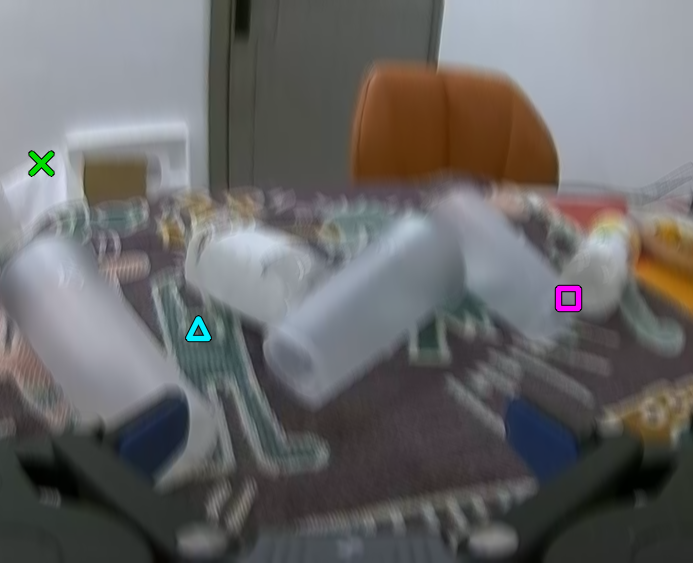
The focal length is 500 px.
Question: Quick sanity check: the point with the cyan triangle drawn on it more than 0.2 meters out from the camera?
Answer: yes

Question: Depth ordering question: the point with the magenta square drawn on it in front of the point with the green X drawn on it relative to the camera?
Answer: yes

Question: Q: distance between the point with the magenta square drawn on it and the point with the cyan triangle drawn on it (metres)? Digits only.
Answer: 0.280

